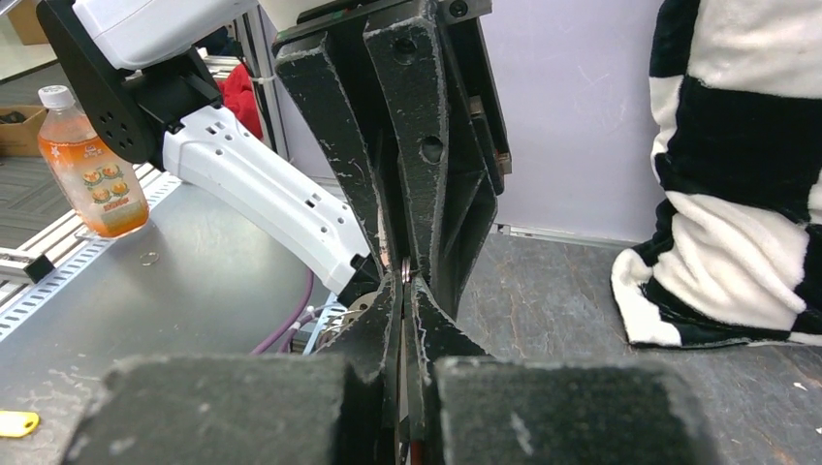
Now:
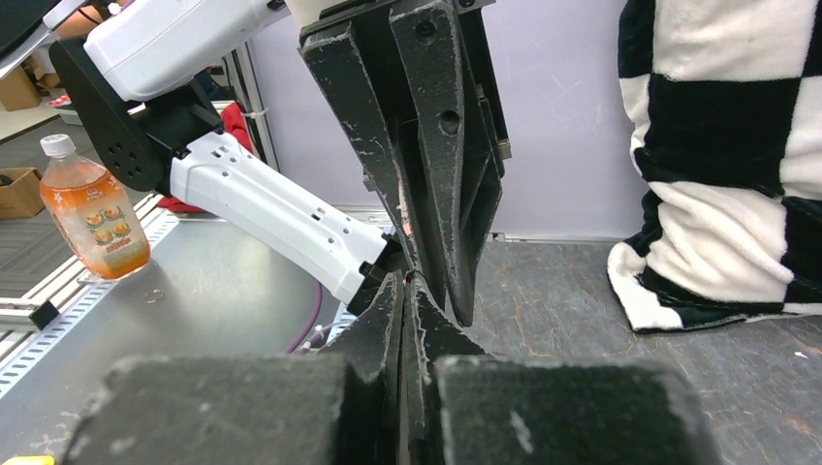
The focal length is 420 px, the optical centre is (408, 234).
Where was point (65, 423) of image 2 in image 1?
[52, 381]
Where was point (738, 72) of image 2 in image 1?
[781, 85]
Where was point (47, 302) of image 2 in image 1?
[43, 256]
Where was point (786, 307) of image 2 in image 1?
[792, 336]
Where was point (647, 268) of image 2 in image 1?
[652, 279]
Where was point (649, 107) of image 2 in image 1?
[678, 111]
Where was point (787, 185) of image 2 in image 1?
[814, 212]
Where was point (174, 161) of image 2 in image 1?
[167, 135]
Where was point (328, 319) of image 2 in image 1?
[319, 301]
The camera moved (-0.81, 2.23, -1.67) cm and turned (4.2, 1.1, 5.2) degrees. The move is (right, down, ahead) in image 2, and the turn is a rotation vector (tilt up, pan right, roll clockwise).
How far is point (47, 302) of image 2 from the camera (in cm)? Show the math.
In image 1: (43, 256)
Lens distortion: small
Without the rotation = (43, 256) rotated by (-4.2, -1.1, -5.2) degrees = (30, 322)
Disparity in y = 322 - 302 = 20 px
Pixels from centre = 322 - 234 = 88 px
Depth = (focal length * move down - pixels from centre * move ahead) / disparity = (420 * 2.23 - 88 * (-1.67)) / 20 = (936.6 - (-146.96)) / 20 = 1083.56 / 20 = 54.2 cm
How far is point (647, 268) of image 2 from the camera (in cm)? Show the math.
In image 1: (652, 279)
Lens distortion: small
Without the rotation = (652, 279) rotated by (-4.2, -1.1, -5.2) degrees = (648, 288)
Disparity in y = 288 - 268 = 20 px
Pixels from centre = 288 - 234 = 54 px
Depth = (focal length * move down - pixels from centre * move ahead) / disparity = (420 * 2.23 - 54 * (-1.67)) / 20 = (936.6 - (-90.18)) / 20 = 1026.78 / 20 = 51.3 cm
